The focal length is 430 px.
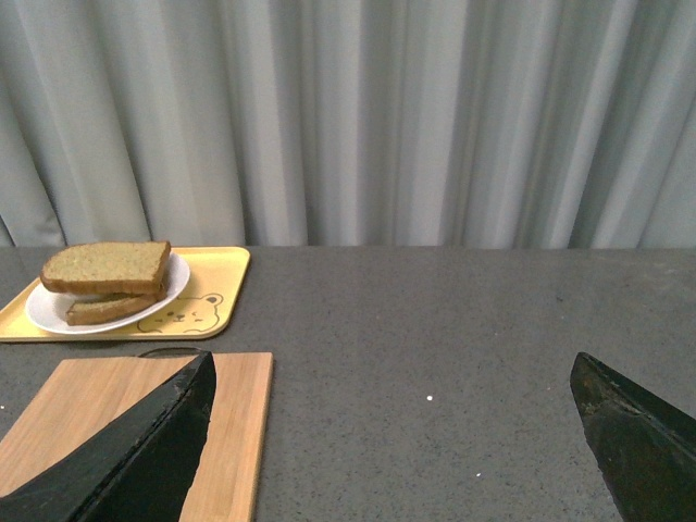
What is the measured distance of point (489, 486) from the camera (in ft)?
1.213

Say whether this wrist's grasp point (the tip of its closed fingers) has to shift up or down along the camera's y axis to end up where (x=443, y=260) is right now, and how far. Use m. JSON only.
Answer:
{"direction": "up", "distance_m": 0.032}

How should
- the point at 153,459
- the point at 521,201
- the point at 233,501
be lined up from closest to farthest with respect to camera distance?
the point at 153,459 → the point at 233,501 → the point at 521,201

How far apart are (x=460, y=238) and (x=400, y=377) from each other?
0.401m

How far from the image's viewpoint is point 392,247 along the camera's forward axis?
2.491ft

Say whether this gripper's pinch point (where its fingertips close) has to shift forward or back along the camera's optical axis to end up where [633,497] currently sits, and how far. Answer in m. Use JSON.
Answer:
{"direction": "back", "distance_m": 0.020}

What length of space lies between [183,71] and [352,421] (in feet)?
1.703

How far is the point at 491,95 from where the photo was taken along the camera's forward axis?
0.678m

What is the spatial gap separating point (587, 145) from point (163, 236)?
0.716 meters

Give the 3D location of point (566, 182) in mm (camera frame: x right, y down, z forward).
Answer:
(360, -139, 712)

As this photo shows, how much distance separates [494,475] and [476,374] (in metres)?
0.126

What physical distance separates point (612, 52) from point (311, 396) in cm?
62.0

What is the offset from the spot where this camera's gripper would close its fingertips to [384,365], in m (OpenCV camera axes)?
(0.034, 0.093, 0.399)

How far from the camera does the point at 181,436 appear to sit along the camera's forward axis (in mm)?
82

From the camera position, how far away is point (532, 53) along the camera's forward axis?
2.020ft

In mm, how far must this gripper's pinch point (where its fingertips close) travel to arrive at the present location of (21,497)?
68

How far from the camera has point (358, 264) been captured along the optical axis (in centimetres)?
71.1

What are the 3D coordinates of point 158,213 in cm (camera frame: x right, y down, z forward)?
(-32.4, -8.9, 73.4)

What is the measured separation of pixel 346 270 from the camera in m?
0.693

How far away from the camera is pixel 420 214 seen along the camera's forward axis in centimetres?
75.5

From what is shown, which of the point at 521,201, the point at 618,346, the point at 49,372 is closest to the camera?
the point at 49,372

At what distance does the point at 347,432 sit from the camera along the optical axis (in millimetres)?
420

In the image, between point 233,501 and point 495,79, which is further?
point 495,79

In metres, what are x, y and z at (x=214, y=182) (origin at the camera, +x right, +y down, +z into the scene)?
(-0.216, -0.136, 0.699)

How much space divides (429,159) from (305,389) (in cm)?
42.5

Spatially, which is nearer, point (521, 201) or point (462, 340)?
point (462, 340)

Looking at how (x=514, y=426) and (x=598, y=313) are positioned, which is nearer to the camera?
(x=514, y=426)
